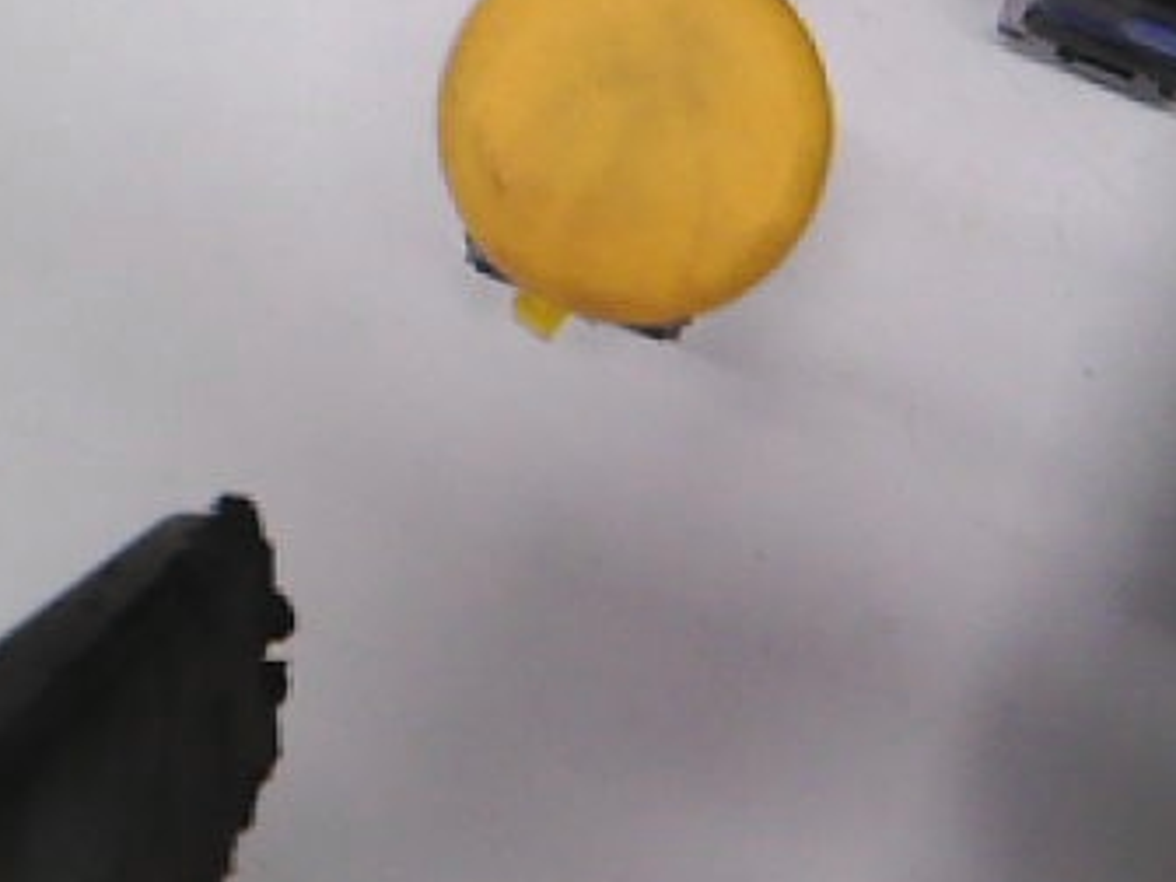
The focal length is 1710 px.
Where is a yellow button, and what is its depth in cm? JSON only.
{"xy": [638, 113], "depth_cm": 16.4}
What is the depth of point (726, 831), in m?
0.232
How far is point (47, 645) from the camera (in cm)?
9.3
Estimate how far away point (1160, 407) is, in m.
0.242
